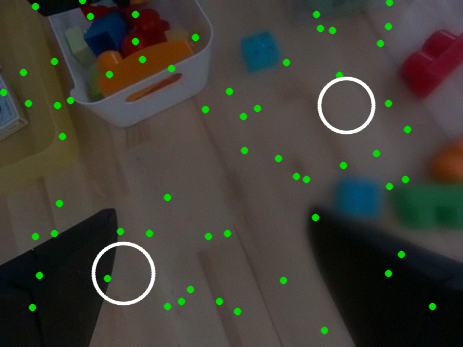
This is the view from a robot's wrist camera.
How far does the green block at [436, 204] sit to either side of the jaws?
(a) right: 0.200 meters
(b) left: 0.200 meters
(a)

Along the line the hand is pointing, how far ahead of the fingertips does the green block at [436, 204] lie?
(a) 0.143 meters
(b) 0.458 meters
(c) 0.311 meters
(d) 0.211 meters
(a)

